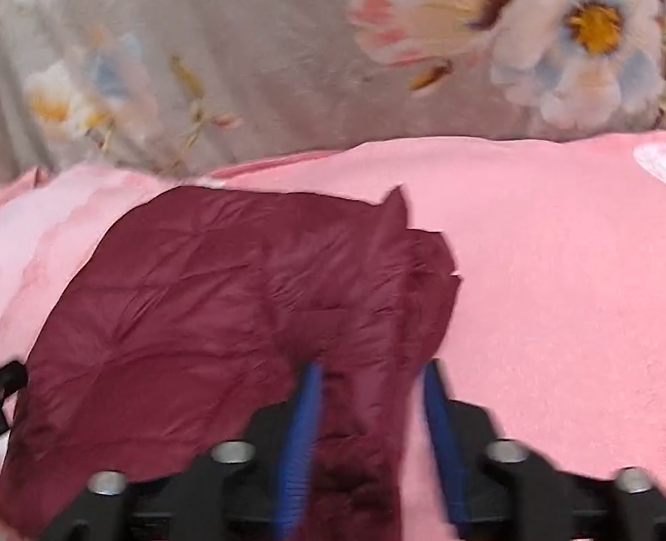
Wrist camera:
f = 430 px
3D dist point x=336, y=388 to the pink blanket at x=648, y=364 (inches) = 7.4
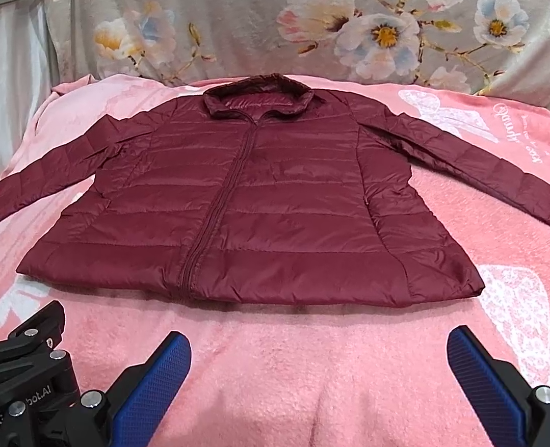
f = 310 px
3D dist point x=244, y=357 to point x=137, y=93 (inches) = 28.1
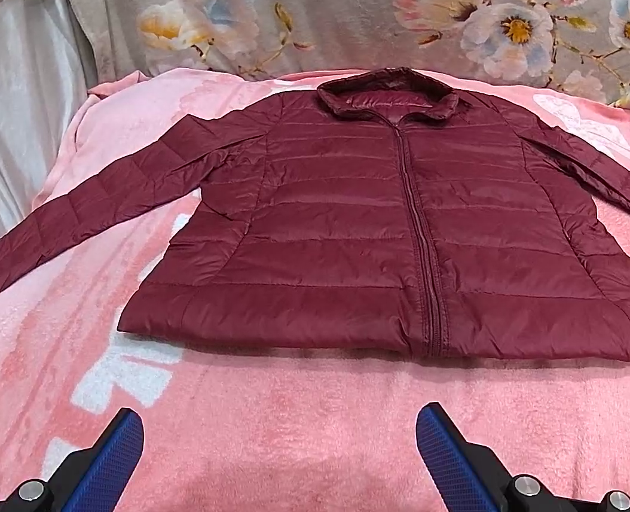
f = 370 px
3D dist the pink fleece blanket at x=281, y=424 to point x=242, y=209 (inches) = 9.8
